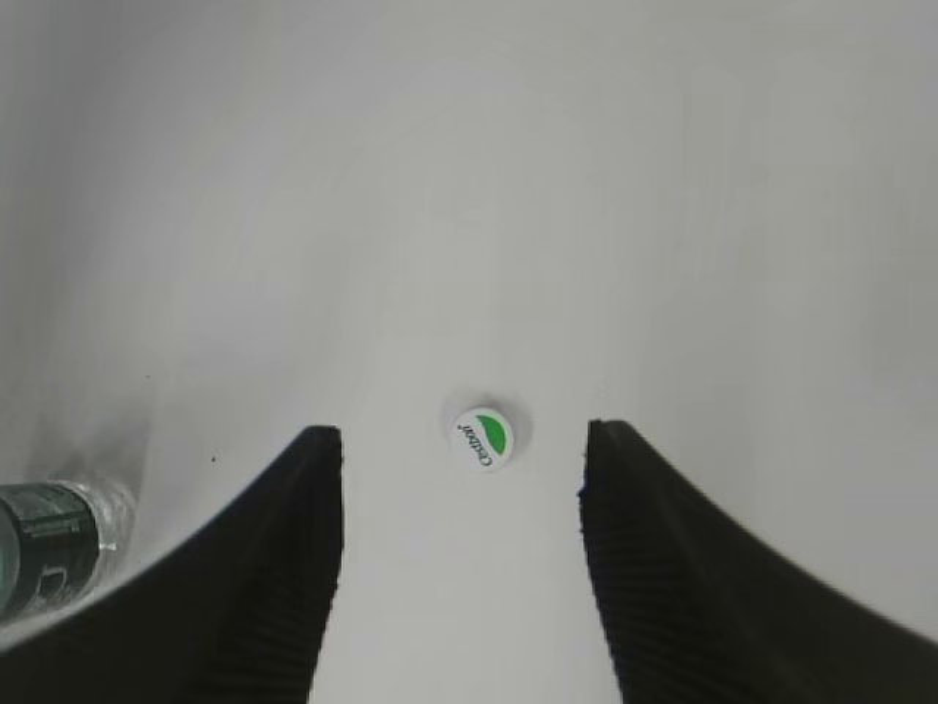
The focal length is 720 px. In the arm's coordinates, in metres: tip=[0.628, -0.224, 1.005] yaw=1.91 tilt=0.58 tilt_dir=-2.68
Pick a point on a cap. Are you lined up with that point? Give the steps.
Cap: pixel (482, 434)
Where the gripper would land: (493, 446)
Offset right in the picture: about -0.006 m
Offset up in the picture: about 0.005 m
Picture right, in the arm's axes = (cos(yaw), sin(yaw)) = (cos(1.91), sin(1.91)) = (-0.333, 0.943)
Picture up, in the arm's axes = (-sin(yaw), cos(yaw)) = (-0.943, -0.333)
Move = offset right * picture right + offset up * picture up = -0.006 * (-0.333, 0.943) + 0.005 * (-0.943, -0.333) = (-0.003, -0.007) m
Target = tip + move = (0.628, -0.224) + (-0.003, -0.007) = (0.625, -0.231) m
Distance to move = sqrt((-0.003)^2 + (-0.007)^2) = 0.008 m
Lined up (within 0.02 m)? 0.008 < 0.02, so yes
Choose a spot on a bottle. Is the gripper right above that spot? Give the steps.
Bottle: pixel (52, 544)
Where the gripper would land: (493, 446)
Offset right in the picture: about -0.179 m
Offset up in the picture: about -0.038 m
Picture right, in the arm's axes = (cos(yaw), sin(yaw)) = (cos(1.91), sin(1.91)) = (-0.333, 0.943)
Picture up, in the arm's axes = (-sin(yaw), cos(yaw)) = (-0.943, -0.333)
Move = offset right * picture right + offset up * picture up = -0.179 * (-0.333, 0.943) + (-0.038) * (-0.943, -0.333) = (0.095, -0.156) m
Target = tip + move = (0.628, -0.224) + (0.095, -0.156) = (0.723, -0.380) m
Distance to move = sqrt(0.095^2 + (-0.156)^2) = 0.183 m
Lined up (within 0.02 m)? 0.183 >= 0.02, so no
